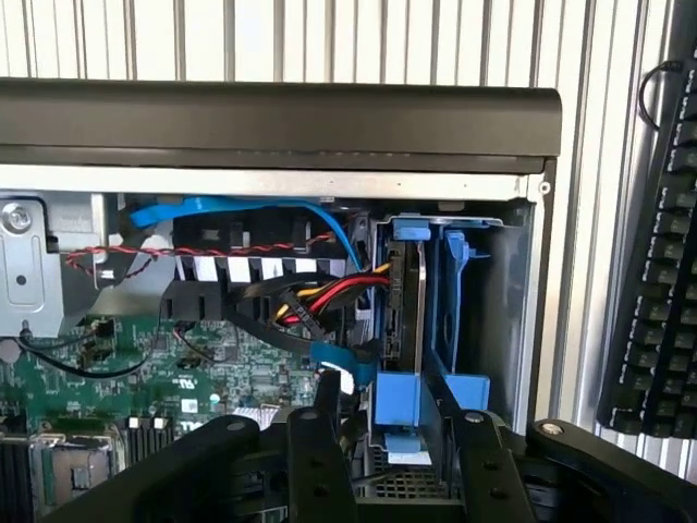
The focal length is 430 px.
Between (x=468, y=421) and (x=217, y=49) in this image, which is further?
(x=217, y=49)

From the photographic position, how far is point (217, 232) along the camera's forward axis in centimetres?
25.6

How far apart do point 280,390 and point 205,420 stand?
0.07 metres

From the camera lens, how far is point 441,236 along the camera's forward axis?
0.23 m

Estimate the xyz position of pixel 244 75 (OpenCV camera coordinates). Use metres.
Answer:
(-0.084, -0.155, 0.346)

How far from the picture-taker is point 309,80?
34.6 centimetres

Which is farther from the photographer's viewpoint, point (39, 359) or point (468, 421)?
point (39, 359)

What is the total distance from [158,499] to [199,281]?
0.20 metres

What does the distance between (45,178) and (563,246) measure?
36.2 cm

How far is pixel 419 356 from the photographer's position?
21.4 centimetres

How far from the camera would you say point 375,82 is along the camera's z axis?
13.60 inches

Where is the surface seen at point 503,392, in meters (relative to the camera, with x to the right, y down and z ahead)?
(0.078, 0.063, 0.213)

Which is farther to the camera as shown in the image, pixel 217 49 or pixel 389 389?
pixel 217 49

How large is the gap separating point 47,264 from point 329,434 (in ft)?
0.81

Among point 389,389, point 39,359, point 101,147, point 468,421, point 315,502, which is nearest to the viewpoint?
point 315,502

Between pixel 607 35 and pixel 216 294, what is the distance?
357 mm

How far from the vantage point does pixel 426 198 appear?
18.3 cm

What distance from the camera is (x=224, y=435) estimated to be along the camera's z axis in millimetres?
96

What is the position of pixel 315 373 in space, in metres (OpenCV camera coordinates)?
(-0.027, 0.088, 0.352)

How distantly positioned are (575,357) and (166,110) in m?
0.37

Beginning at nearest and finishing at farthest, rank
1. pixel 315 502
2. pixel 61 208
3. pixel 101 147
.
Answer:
pixel 315 502 < pixel 101 147 < pixel 61 208

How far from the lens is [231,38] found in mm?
341

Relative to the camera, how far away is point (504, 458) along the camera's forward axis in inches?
3.44
